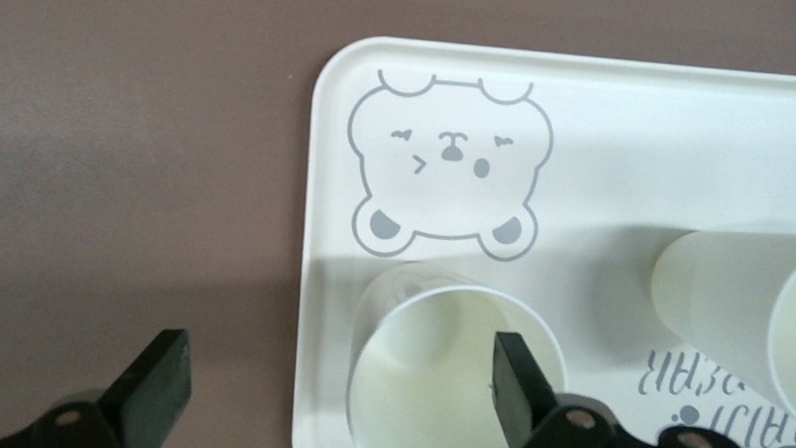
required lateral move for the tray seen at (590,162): Right
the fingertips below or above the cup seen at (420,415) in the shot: Above
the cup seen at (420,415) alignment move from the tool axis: Right 3.1cm, then down 5.1cm
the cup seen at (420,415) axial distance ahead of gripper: 5.4cm
